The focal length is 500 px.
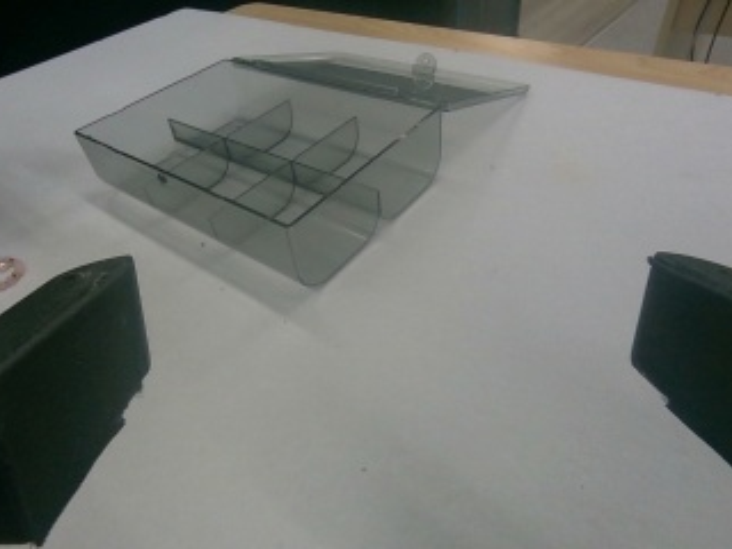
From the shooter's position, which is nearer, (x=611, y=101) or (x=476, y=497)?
(x=476, y=497)

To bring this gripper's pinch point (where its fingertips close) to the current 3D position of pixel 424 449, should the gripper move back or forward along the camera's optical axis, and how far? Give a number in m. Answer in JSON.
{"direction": "forward", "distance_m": 0.063}

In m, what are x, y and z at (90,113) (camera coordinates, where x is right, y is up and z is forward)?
(-0.239, 0.140, 0.423)

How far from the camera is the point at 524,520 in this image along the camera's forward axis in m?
0.155

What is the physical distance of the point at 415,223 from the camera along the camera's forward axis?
10.60 inches

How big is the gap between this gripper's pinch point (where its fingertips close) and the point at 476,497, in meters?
0.087

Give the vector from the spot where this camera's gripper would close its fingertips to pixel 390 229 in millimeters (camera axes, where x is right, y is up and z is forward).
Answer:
(7, 30, 155)

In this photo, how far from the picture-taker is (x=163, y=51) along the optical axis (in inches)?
20.43

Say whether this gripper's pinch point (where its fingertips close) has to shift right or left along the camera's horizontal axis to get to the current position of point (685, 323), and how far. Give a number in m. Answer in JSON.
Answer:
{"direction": "right", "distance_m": 0.043}

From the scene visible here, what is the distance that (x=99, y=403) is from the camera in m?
0.067

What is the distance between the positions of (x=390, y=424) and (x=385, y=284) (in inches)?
2.89

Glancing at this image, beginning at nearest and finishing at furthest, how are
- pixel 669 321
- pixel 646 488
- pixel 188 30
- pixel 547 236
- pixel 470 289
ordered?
pixel 669 321
pixel 646 488
pixel 470 289
pixel 547 236
pixel 188 30

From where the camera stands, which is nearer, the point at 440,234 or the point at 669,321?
the point at 669,321

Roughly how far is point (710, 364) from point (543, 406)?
0.381 feet

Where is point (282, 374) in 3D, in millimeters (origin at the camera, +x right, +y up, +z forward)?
(-35, -41, 205)

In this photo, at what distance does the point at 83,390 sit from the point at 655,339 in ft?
0.282

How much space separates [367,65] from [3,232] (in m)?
0.303

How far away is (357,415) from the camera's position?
18.7 centimetres

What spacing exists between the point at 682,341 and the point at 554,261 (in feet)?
0.547

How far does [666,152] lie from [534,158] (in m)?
0.075

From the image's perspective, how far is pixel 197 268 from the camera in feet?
0.850

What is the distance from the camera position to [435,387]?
0.193 meters

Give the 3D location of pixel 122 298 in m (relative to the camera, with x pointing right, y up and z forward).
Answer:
(-0.035, -0.003, 0.070)

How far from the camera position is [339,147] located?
30.9cm

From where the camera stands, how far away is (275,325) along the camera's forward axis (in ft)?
0.737

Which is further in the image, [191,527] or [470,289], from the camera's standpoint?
[470,289]

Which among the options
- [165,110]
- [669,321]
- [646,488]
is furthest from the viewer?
[165,110]
